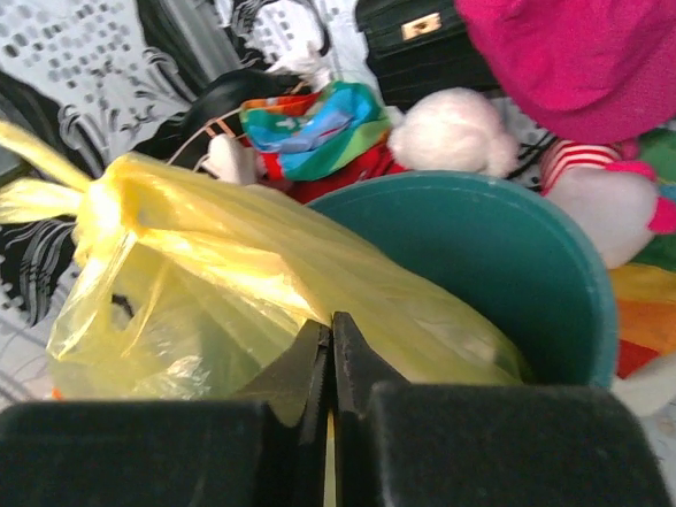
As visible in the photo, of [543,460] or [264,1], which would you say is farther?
[264,1]

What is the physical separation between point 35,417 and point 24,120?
71.8 cm

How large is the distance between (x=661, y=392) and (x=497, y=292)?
0.686 ft

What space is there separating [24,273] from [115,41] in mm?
370

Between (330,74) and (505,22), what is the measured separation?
0.393 m

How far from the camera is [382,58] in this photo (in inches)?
21.49

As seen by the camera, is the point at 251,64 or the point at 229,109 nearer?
the point at 229,109

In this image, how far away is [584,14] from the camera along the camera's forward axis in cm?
35.5

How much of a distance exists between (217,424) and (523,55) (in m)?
0.434

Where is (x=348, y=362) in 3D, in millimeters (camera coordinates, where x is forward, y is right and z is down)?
(96, 2, 24)

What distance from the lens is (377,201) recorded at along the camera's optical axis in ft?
1.089

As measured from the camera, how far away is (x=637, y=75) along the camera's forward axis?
386 millimetres

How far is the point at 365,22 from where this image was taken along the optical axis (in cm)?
53.2

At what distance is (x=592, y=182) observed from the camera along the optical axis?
460 millimetres

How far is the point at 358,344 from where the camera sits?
0.109 meters

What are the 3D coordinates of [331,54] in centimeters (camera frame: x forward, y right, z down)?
(69.0, -1.0, -30.5)

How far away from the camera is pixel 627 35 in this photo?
34.9 cm

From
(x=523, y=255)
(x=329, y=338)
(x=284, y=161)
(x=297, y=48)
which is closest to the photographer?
(x=329, y=338)

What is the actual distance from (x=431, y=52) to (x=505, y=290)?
1.075 ft

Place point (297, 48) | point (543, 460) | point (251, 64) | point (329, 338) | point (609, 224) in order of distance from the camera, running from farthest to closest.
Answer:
point (251, 64) → point (297, 48) → point (609, 224) → point (329, 338) → point (543, 460)

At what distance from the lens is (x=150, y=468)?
3.0cm

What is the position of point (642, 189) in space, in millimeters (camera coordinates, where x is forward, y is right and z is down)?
(437, 296, -62)

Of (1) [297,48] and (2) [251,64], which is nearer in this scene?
(1) [297,48]
